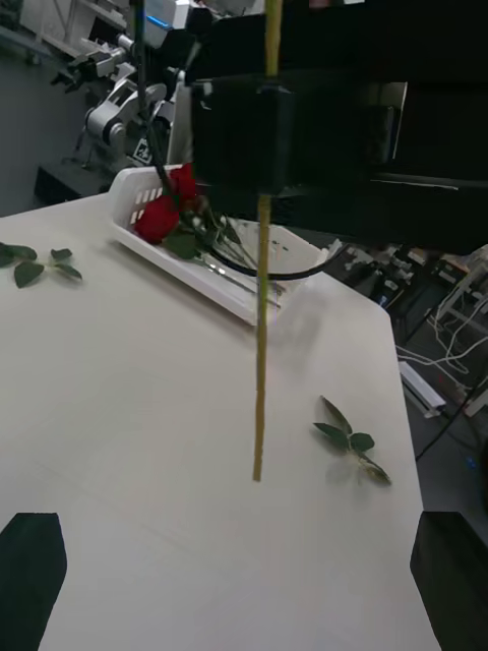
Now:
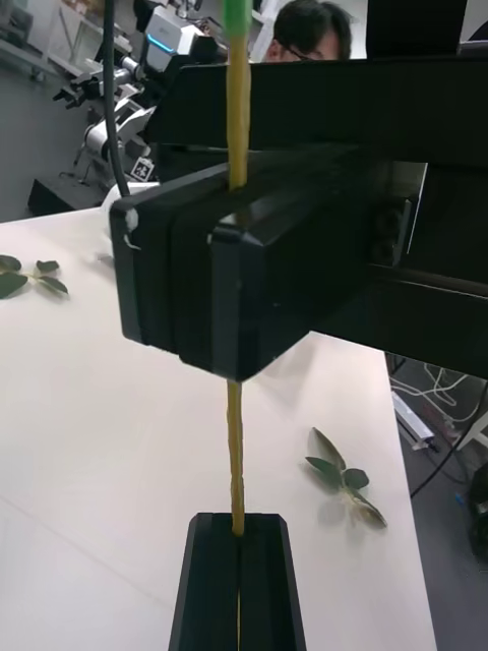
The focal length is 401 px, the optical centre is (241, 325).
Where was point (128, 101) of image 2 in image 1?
[126, 81]
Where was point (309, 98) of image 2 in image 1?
moved
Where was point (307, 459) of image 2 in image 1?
[315, 424]
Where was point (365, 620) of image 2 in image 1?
[370, 565]
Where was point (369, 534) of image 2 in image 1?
[374, 491]
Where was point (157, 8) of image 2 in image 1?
out of view
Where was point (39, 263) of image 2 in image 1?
[53, 252]
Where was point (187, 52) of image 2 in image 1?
[183, 26]
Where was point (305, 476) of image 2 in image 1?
[314, 440]
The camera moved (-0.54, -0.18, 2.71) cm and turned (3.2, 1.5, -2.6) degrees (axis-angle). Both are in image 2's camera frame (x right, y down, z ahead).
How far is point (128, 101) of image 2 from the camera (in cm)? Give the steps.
Same point in image 1: (126, 81)
Lens distortion: small
With the camera's turn undone = (126, 81) rotated by (-3.2, -1.5, 2.6) degrees = (129, 104)
Parallax in y = 104 − 101 = 3 px, too small to triangulate
Estimated depth ≈ 206.6 cm
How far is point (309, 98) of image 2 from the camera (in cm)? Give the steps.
Same point in image 1: it moved, so can't triangulate
Estimated depth ≈ 8.9 cm
